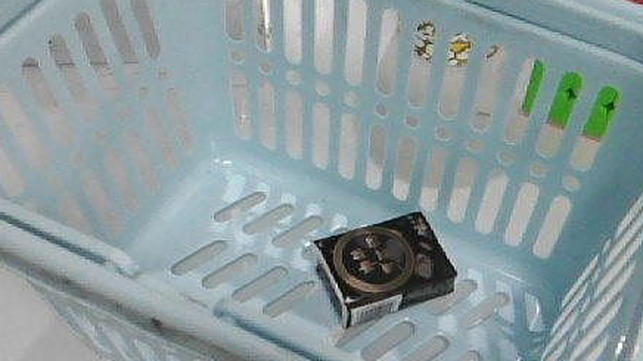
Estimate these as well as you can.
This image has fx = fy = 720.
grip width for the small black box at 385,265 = 7.1 centimeters
